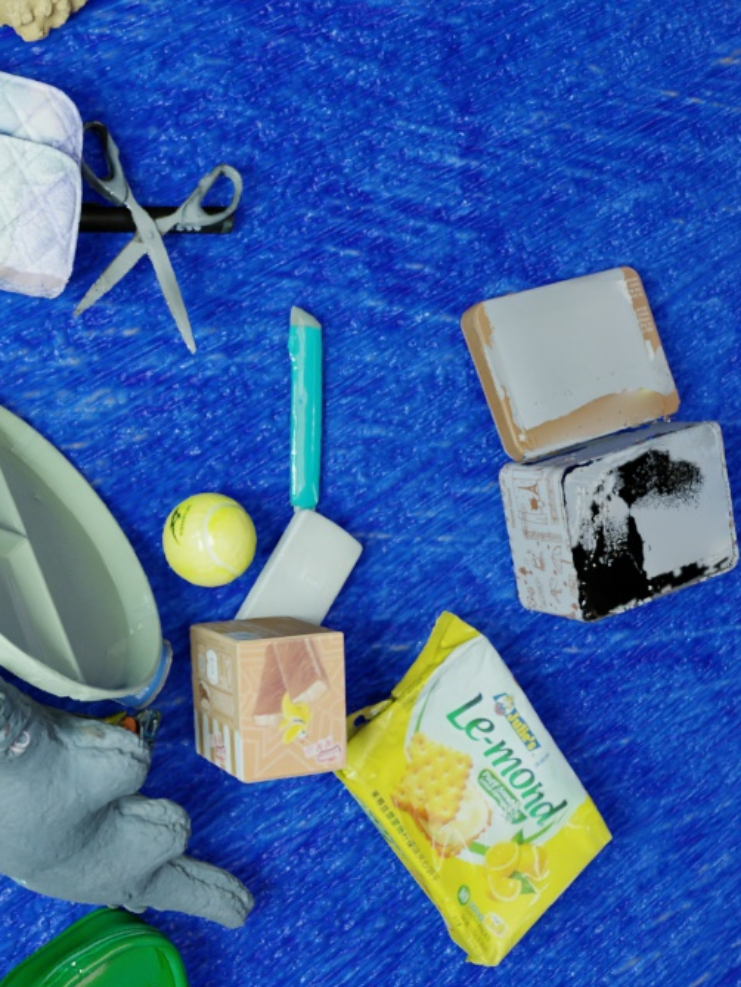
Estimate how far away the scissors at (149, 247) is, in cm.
92.4
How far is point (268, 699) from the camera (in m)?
0.89
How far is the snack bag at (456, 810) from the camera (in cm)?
104.7
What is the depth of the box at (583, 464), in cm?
109.1
